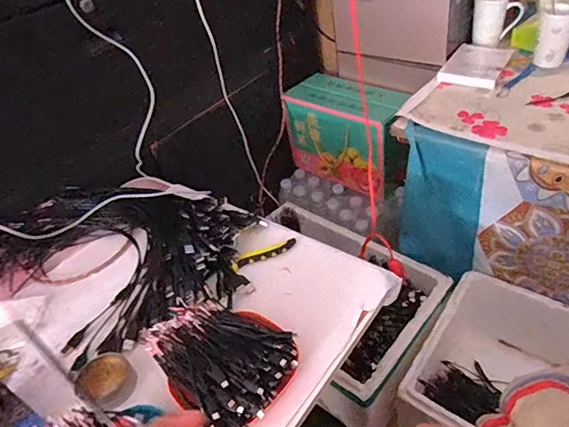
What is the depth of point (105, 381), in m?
0.54
